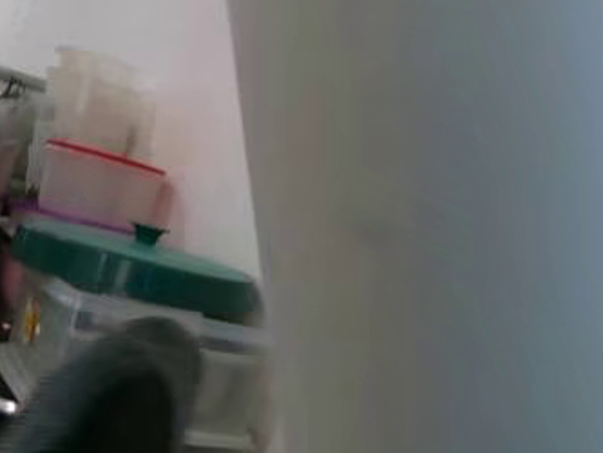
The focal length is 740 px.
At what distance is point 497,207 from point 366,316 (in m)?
0.014

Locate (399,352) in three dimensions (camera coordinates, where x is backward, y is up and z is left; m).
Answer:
(-0.060, -0.010, -0.008)

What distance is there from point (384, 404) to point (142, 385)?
32 mm

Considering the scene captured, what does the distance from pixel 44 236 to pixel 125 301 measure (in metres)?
0.131

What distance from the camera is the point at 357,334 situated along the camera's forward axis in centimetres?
6.2

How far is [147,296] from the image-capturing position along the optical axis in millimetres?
937

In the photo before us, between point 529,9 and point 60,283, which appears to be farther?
point 60,283

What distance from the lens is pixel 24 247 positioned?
945 mm

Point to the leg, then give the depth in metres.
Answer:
[477, 256], 0.057 metres

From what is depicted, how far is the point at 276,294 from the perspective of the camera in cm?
6.9

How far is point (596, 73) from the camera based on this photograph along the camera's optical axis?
5.6 centimetres

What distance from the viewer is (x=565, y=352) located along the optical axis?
0.058 metres

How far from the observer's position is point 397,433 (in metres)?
0.061

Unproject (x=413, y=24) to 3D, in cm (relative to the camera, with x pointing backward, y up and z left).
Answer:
(-5.6, 1.5, -0.9)

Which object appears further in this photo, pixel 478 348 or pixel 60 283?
pixel 60 283

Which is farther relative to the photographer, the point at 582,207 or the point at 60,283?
the point at 60,283

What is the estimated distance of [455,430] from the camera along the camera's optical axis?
0.194 feet
